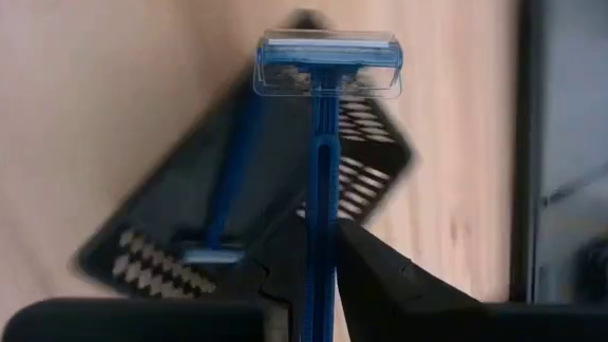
### Which one is closer to the lens, the surface at column 430, row 51 or the black basket at pixel column 265, row 201, in this image?
The black basket at pixel column 265, row 201 sits closer.

### Which is the more faraway one, the blue razor at pixel column 322, row 138 or the surface at column 214, row 226?
the surface at column 214, row 226

### Let me know the depth of the surface at column 234, row 121. Report lengths in meters. Round it.
Close to 0.20 m.

### What is the direct line distance between the black basket at pixel column 265, row 201 and the blue razor at pixel column 322, row 138? Report lengths in meters. Round it.
Just about 0.13 m.

